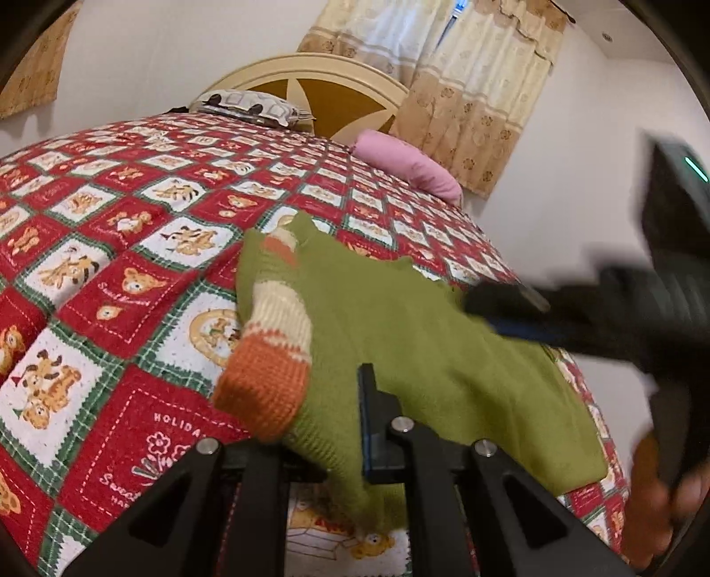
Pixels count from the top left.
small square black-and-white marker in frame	NO.
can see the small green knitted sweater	YES.
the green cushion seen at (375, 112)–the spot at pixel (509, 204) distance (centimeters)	Not in frame.
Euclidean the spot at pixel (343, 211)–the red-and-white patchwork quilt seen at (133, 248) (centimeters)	34
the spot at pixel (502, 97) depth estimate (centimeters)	113
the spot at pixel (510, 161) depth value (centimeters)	144
